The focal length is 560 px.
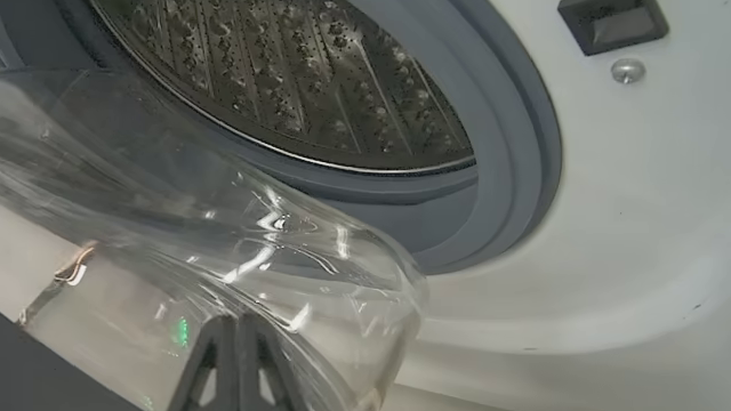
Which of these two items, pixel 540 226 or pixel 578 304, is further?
pixel 578 304

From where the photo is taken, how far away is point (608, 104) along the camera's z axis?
187mm

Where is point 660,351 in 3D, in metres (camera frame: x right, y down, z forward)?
(0.143, 0.074, 0.319)

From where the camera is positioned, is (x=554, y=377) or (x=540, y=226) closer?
(x=540, y=226)

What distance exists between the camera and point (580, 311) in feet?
1.109

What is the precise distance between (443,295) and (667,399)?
0.138 m

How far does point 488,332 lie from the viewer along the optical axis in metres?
0.419

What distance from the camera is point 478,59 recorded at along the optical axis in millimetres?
187

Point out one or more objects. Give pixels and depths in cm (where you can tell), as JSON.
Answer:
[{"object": "drum", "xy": [266, 48]}, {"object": "glass bowl", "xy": [129, 208]}, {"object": "washer", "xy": [677, 208], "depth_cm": 21.9}]

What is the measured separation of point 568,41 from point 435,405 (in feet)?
1.627

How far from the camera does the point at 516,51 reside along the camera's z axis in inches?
7.11

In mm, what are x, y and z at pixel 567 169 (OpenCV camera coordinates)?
(69, -12, 224)

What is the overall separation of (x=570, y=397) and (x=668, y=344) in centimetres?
16.1

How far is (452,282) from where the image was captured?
1.249 feet

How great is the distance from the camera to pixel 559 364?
0.393 metres

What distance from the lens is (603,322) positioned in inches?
13.01

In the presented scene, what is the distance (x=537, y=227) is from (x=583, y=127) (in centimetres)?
8.0

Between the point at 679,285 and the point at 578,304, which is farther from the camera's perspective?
the point at 578,304
